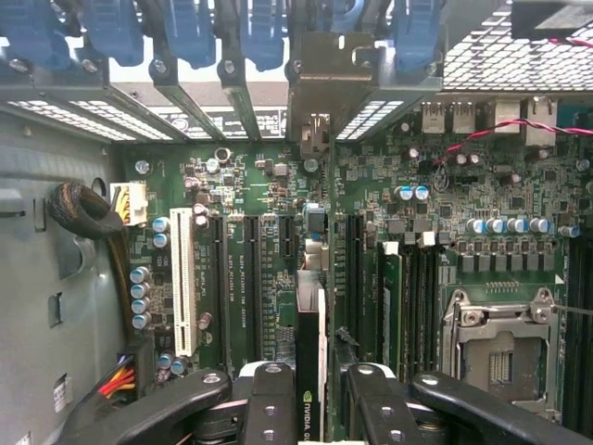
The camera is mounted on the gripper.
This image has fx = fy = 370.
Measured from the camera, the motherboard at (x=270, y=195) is 220 mm away.
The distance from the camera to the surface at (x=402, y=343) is 227 mm.
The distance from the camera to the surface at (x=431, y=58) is 104 mm.
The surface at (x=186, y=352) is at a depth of 211 mm.
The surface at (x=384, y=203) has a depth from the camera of 223 mm.
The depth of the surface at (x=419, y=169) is 221 mm.
